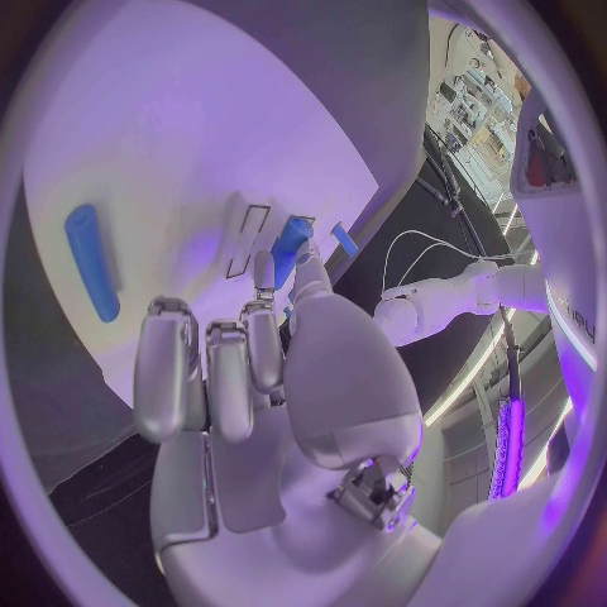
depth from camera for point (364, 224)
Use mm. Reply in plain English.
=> The estimated depth of point (364, 224) from the camera is 388 mm.
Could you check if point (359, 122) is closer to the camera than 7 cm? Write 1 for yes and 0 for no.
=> 0
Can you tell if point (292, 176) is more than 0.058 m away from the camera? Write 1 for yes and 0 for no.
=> 1
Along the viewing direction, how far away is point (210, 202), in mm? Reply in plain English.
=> The distance between the lens and point (210, 202) is 85 mm.
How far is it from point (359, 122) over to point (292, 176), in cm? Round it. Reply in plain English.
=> Between point (359, 122) and point (292, 176), the distance is 8 cm.
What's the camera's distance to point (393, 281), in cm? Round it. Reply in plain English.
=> In this image, the depth of point (393, 281) is roughly 69 cm.
